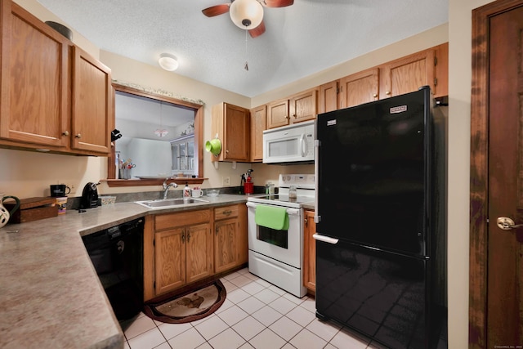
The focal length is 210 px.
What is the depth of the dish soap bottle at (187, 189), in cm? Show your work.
Edge pixels: (186, 182), (186, 197)
Real size ≈ 19.3 cm
Size in pixels = 197 - 182 = 15 px
Depth = focal length · real size / size in pixels = 210 · 19.3 / 15 = 270.2 cm
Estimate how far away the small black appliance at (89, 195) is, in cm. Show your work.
Edge pixels: (89, 182), (89, 208)
Real size ≈ 24.1 cm
Size in pixels = 208 - 182 = 26 px
Depth = focal length · real size / size in pixels = 210 · 24.1 / 26 = 194.7 cm
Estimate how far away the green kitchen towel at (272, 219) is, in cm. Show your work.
Edge pixels: (254, 215), (288, 221)
Real size ≈ 35.5 cm
Size in pixels = √((288 - 254)² + (221 - 215)²) = 35 px
Depth = focal length · real size / size in pixels = 210 · 35.5 / 35 = 213.0 cm
